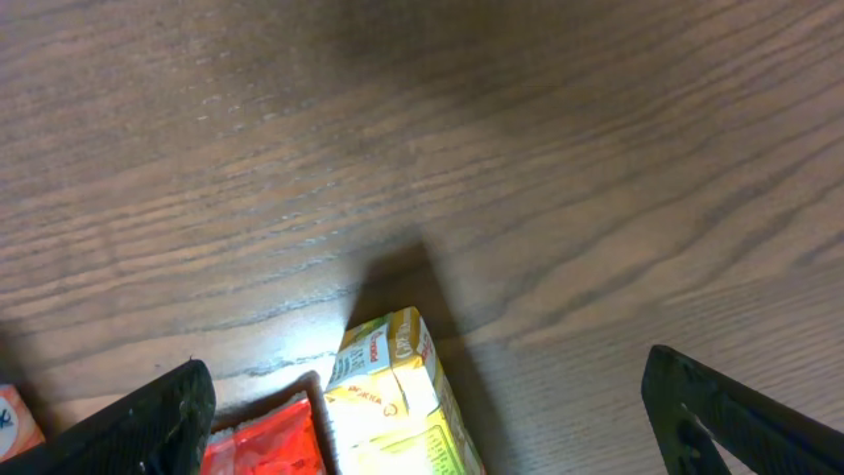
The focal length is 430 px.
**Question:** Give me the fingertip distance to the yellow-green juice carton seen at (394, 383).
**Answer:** roughly 5.7 cm

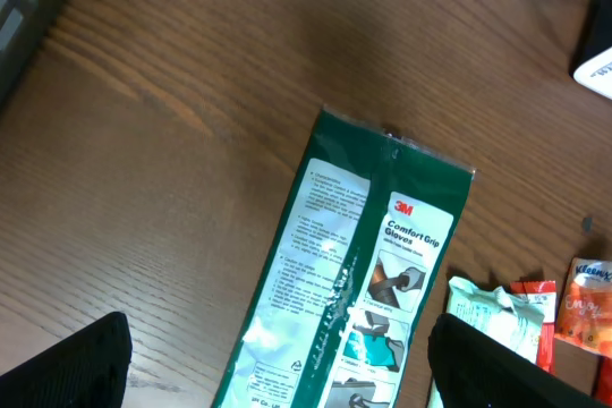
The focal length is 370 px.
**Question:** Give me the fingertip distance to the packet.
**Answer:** roughly 19.7 cm

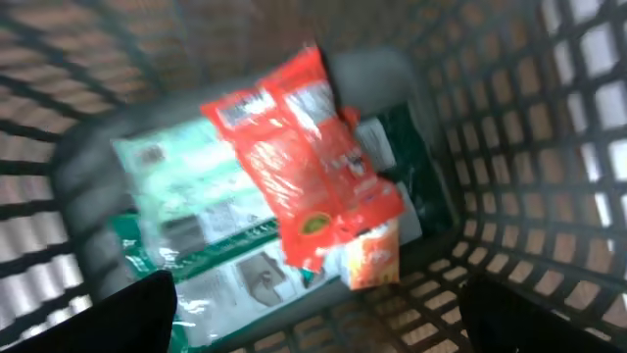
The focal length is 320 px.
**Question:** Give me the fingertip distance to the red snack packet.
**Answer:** roughly 16.7 cm

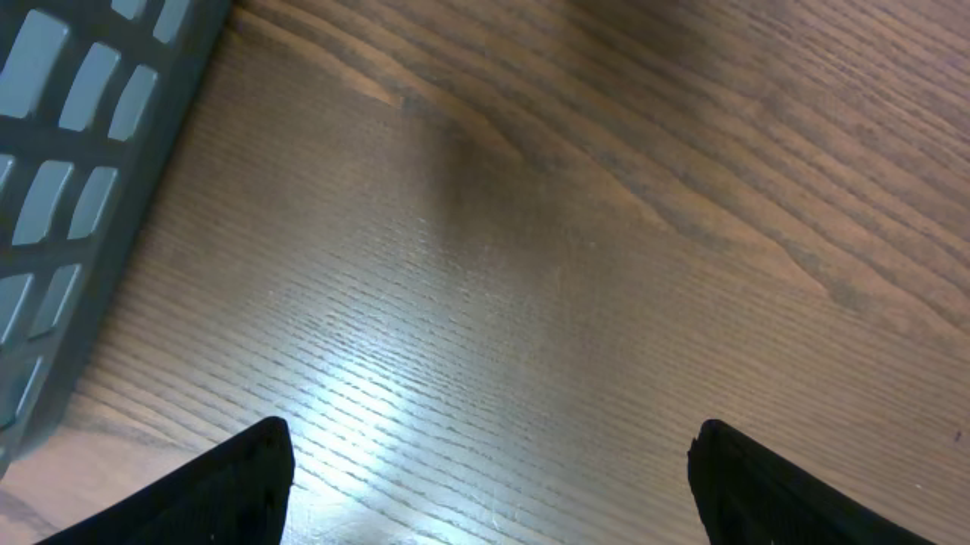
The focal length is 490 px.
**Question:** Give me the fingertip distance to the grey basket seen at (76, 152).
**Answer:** roughly 15.0 cm

